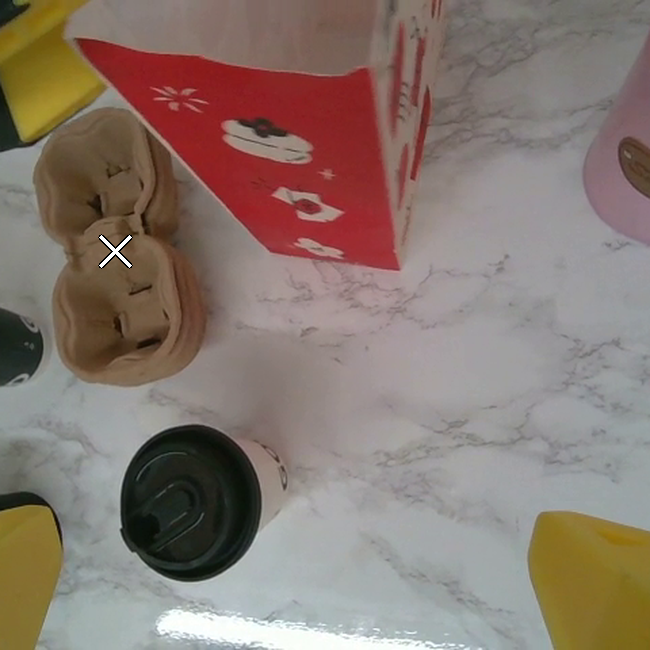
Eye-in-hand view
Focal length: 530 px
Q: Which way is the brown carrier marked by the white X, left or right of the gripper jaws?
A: The lateral correction needed for the brown carrier marked by the white X is to the left.
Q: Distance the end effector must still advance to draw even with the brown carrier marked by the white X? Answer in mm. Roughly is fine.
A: The approach-axis offset between the TCP and the brown carrier marked by the white X is 316 millimetres.
